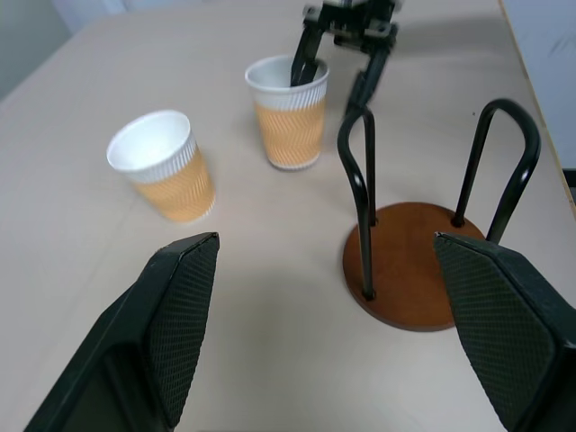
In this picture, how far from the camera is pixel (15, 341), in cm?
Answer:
~30.7 centimeters
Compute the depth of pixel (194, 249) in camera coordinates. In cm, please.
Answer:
~8.5 centimeters
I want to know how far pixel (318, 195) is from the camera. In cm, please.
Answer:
~33.3 centimeters
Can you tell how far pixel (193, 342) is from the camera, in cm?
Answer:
~8.1 centimeters
